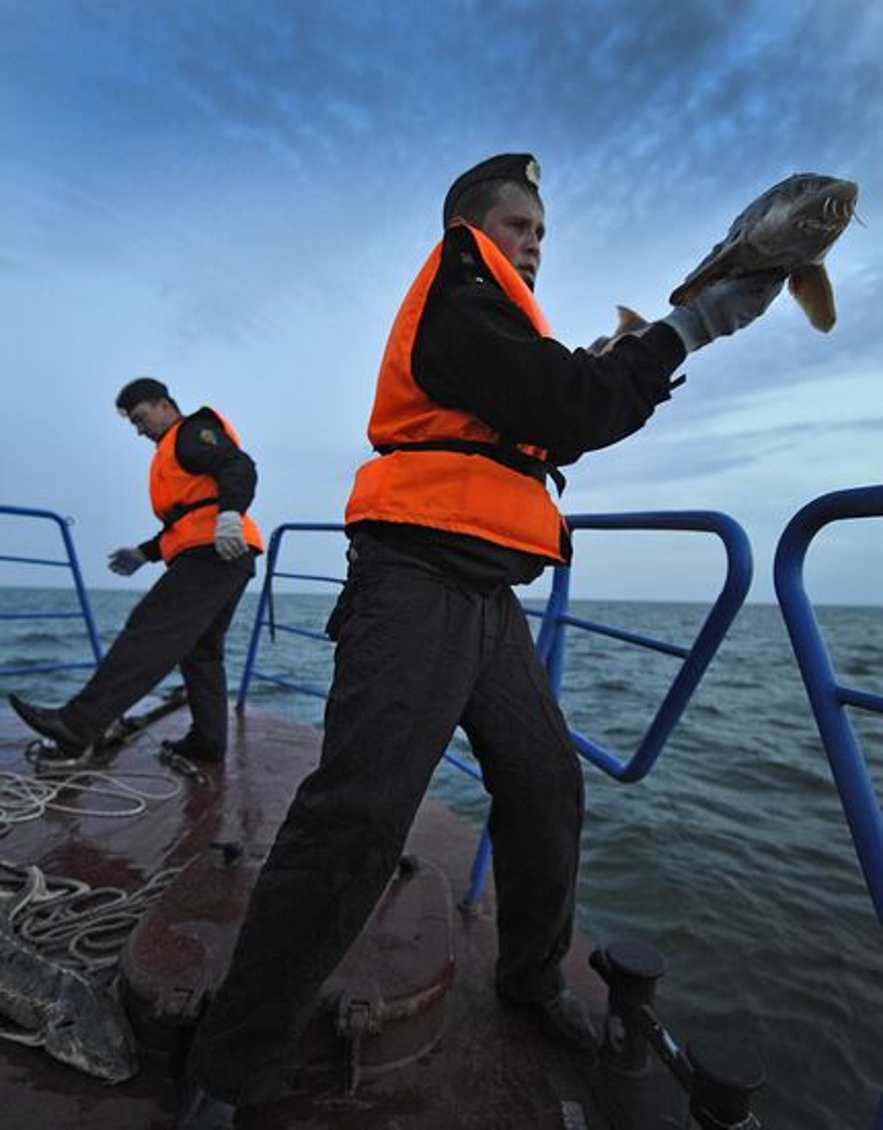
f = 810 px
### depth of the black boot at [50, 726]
2.57 meters

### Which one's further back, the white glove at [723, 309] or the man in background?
the man in background

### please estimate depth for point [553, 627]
1.90 meters

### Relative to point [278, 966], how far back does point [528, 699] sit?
0.22 meters

